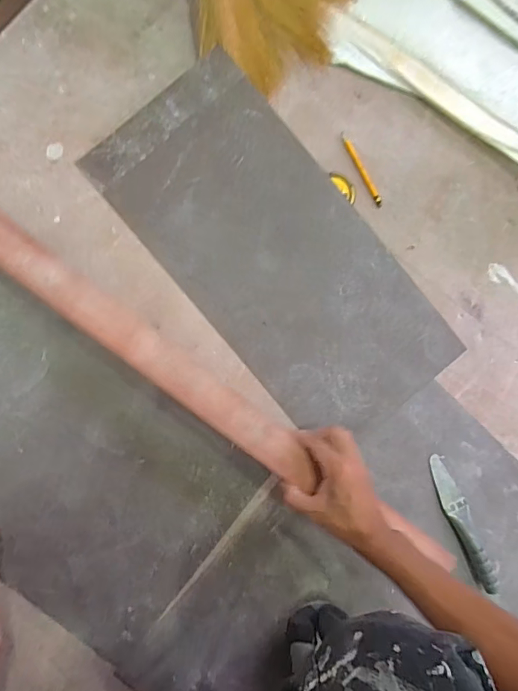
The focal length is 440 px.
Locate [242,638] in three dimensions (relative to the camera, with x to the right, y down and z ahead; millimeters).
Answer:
(-22, 395, 590)

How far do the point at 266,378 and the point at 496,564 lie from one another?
1.456ft

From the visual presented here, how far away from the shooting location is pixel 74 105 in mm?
600

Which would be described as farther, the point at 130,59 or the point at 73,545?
the point at 130,59

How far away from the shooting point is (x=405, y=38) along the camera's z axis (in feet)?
2.18

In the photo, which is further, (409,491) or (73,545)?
(409,491)

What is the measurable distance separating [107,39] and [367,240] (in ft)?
1.51

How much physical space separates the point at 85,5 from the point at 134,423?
583 millimetres

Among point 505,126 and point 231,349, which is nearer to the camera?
point 231,349

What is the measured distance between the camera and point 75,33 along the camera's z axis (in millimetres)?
609

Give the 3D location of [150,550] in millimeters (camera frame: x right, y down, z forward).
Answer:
(-143, 270, 577)

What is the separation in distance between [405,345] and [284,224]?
0.24 m

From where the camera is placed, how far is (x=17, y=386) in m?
0.57

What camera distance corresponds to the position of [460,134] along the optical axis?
683 mm

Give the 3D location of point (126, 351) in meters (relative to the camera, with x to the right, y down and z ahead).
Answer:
(-0.160, 0.008, 0.527)

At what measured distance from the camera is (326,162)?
0.65 meters

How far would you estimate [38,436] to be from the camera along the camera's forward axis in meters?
0.56

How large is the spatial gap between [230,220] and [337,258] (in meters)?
0.16

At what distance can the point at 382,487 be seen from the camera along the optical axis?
2.058 feet

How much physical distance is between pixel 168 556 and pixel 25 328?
0.35 m

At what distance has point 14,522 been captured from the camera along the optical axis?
54.9cm
